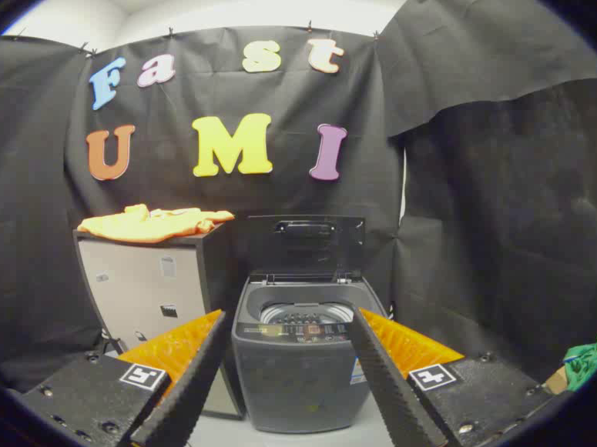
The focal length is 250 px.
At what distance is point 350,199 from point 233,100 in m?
0.752

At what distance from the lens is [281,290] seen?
69.0 cm

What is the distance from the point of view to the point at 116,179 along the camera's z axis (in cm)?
92.2

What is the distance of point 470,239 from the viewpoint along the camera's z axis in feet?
2.251

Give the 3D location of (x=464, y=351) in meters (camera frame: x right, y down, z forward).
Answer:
(0.617, 0.551, 0.631)

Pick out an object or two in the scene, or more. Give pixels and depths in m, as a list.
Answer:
- cabinet (145, 291): 0.475 m
- clothes (152, 224): 0.516 m
- washing machine (299, 356): 0.476 m

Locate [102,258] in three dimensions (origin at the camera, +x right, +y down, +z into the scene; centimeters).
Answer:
(-46.8, 9.9, 44.8)

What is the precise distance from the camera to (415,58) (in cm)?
66.8

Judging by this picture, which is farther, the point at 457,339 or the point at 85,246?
the point at 457,339

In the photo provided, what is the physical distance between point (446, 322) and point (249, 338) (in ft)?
2.436

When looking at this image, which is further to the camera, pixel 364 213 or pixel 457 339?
pixel 364 213

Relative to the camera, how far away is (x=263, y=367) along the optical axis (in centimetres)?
48.8

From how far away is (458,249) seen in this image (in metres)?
0.753

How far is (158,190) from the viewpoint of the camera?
97.9 centimetres

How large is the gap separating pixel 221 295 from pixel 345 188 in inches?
30.49

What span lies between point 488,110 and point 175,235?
0.904m

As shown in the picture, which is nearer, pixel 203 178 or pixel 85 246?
pixel 85 246

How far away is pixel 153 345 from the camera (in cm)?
9.4
